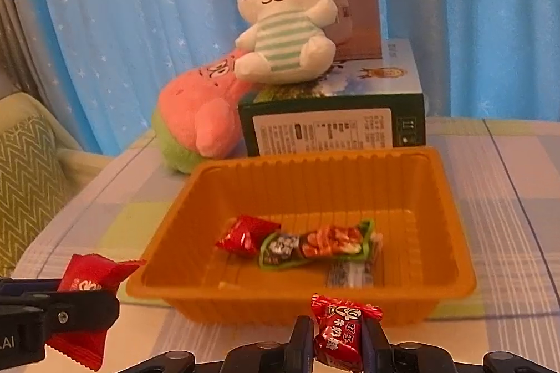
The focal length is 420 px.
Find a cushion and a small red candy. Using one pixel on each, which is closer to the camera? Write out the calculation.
Cushion: at (6, 188), depth ≈ 90.4 cm
Small red candy: at (249, 231), depth ≈ 40.7 cm
Depths: 40.7 < 90.4
Closer to the camera: small red candy
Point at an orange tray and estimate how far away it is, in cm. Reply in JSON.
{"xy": [400, 186], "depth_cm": 44.4}
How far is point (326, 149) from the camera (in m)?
0.452
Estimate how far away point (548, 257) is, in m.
0.375
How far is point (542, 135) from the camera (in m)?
0.571
